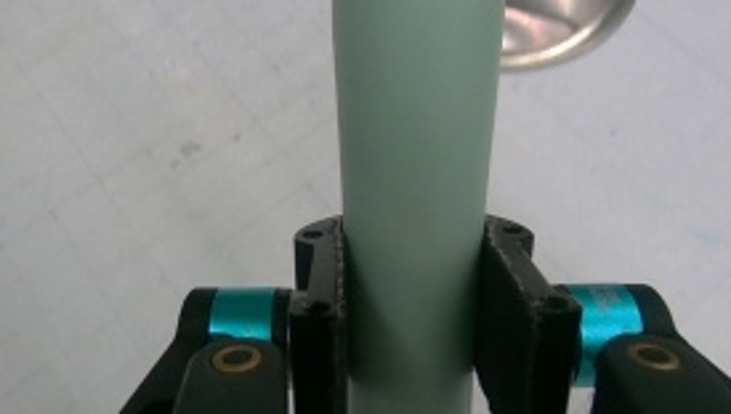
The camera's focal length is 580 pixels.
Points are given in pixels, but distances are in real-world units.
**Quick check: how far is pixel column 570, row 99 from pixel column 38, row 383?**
approx. 0.251 m

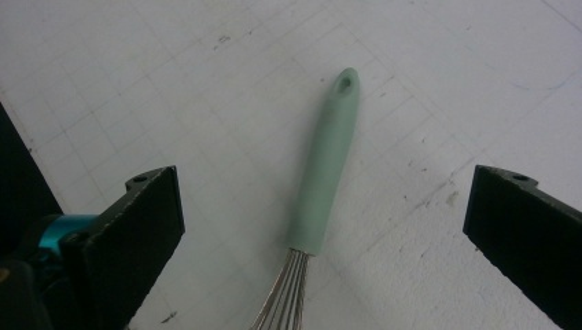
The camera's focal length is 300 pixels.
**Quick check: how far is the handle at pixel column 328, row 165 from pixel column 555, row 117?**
approx. 0.165 m

